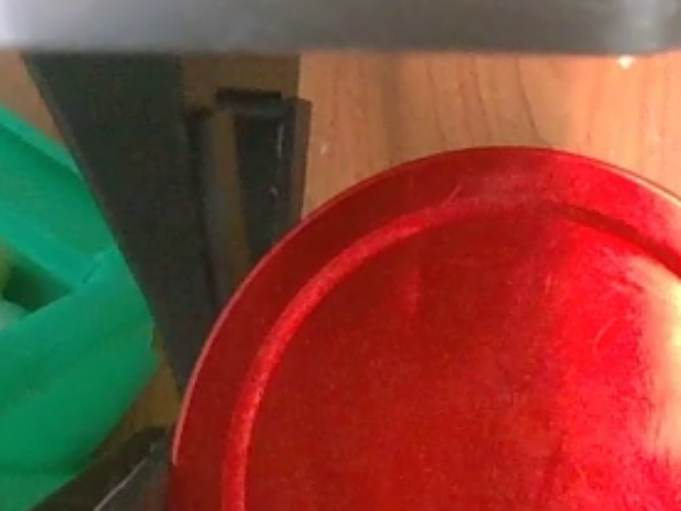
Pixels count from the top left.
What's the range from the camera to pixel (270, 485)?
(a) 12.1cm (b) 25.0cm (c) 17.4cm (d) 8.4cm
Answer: d
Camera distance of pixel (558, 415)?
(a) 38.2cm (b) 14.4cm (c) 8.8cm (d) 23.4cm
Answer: c
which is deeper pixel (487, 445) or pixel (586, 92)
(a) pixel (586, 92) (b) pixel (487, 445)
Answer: a
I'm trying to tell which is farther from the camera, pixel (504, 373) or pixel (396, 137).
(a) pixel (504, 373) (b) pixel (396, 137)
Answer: b
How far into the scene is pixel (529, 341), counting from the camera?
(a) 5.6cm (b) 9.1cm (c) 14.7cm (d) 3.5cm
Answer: b
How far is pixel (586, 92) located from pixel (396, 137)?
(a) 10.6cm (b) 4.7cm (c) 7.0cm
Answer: b
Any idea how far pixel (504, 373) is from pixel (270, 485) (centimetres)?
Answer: 2.3cm.
